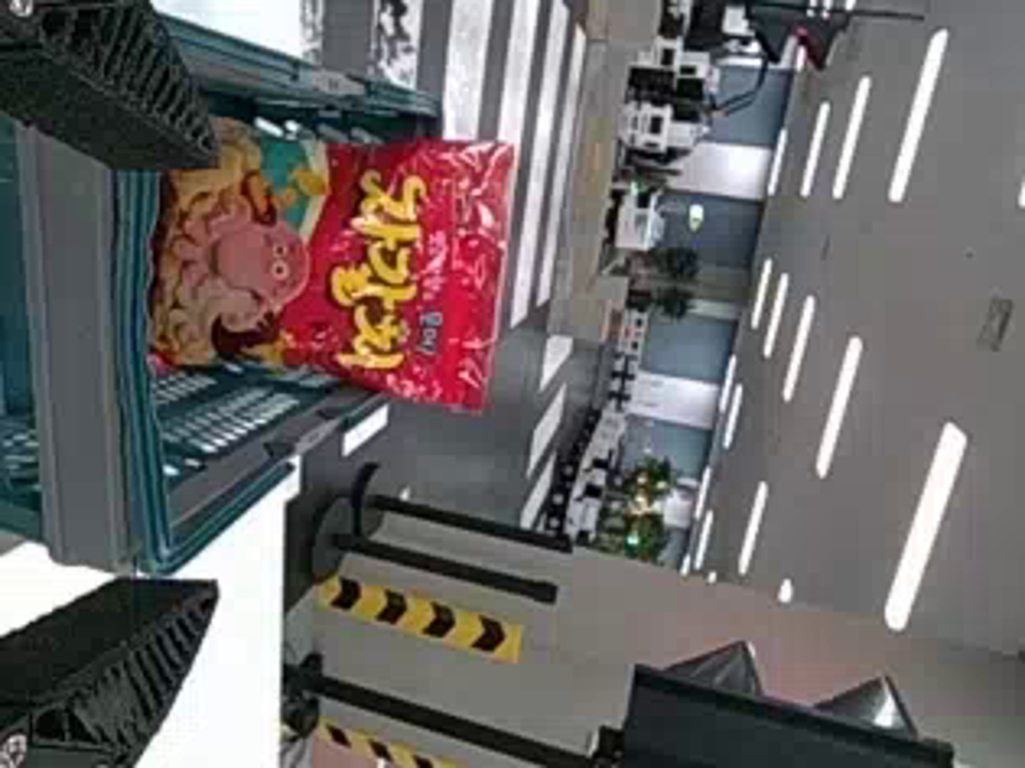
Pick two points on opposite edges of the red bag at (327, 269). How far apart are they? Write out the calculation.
Physical size ≈ 14.1 cm
Edge pixels: (317, 366), (340, 146)
Apparent size = √((340 - 317)² + (366 - 146)²) = 221 px
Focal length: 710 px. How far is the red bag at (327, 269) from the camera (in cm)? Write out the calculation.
Distance from the camera = focal length × physical size / apparent size = 710 × 14.1 / 221 = 45.3 cm
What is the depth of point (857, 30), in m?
8.341
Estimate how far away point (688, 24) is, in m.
8.226
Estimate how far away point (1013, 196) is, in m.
3.621
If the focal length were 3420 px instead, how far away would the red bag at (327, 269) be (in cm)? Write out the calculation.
Distance from the camera = focal length × physical size / apparent size = 3420 × 14.1 / 221 = 218.2 cm
